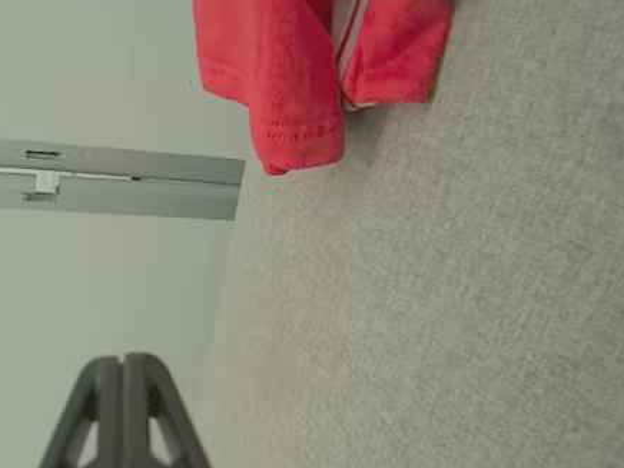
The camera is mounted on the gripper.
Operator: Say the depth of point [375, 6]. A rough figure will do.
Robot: 24 centimeters
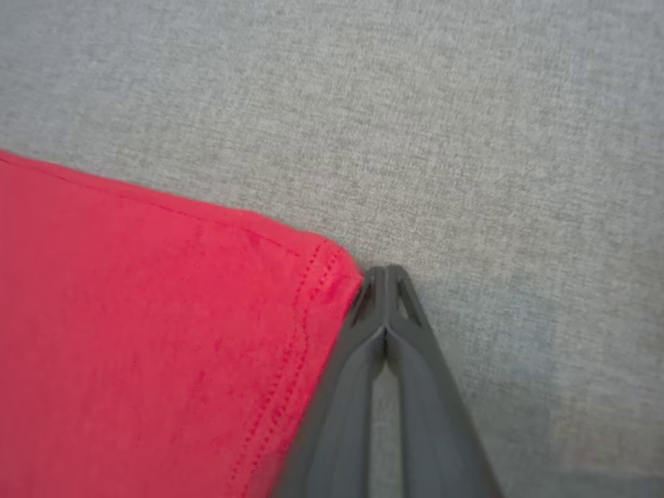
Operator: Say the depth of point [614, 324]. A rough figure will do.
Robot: 8 centimeters
